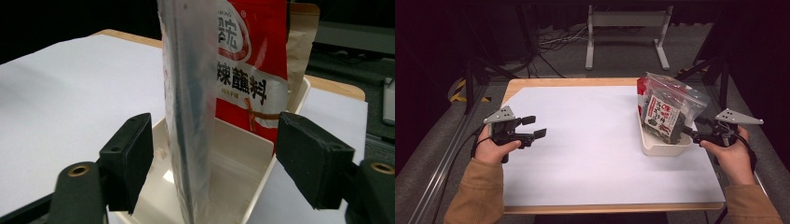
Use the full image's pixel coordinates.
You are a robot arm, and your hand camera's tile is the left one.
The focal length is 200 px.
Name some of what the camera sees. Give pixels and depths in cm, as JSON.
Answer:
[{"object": "red packet", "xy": [253, 70], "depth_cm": 19.2}]

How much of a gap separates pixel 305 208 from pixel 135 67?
417 millimetres

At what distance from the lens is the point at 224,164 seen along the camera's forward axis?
25.8cm

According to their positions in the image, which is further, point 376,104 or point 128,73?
point 376,104

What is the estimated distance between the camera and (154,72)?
1.473ft

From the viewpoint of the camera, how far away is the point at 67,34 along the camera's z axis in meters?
1.08

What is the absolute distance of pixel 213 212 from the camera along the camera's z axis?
0.21 metres

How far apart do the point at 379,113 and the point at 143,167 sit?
1.66 meters

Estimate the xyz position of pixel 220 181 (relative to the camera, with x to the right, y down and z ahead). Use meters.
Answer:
(0.028, 0.083, 0.242)

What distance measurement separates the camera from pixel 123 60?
497 millimetres

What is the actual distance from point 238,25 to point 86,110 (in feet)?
1.01

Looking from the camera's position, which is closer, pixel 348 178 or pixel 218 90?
pixel 348 178

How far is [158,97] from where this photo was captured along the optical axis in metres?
0.38

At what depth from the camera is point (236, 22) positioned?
17.9cm

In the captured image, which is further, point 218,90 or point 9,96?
point 9,96

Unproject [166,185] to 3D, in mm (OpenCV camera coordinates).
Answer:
(-37, 89, 242)

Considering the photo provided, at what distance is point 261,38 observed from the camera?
0.555ft

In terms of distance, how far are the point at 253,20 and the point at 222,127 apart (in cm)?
12.1
